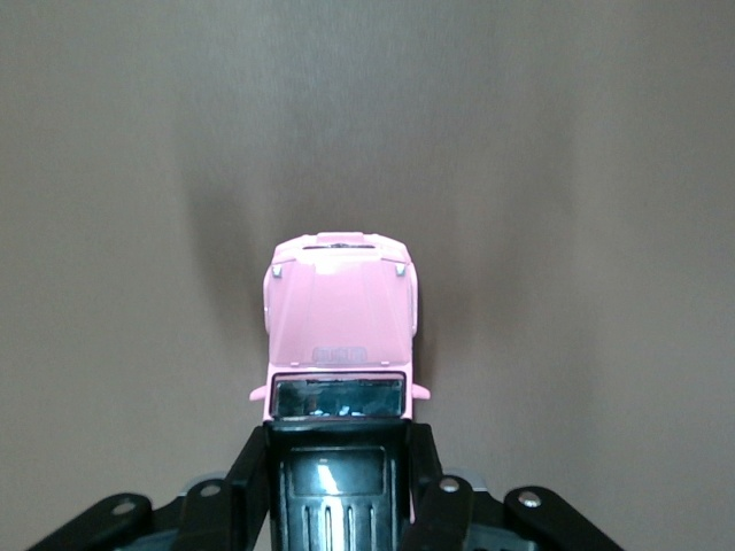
[request] What's the z-distance of point (171, 410) from the camera?
[reply] 7.0 inches
[request] Can you tell how far point (484, 253) is from the camera?
[reply] 6.5 inches
[request] Which is at less depth: point (217, 448) or point (345, 99)?
[reply] Point (345, 99)
[request] Judging from the image, how far is point (257, 117) from point (345, 99)?
[reply] 1.2 inches
[request] Straight-line distance, point (484, 253) to point (171, 410)?
[reply] 5.4 inches
[request] Give me the depth of point (577, 160).
[reply] 6.3 inches
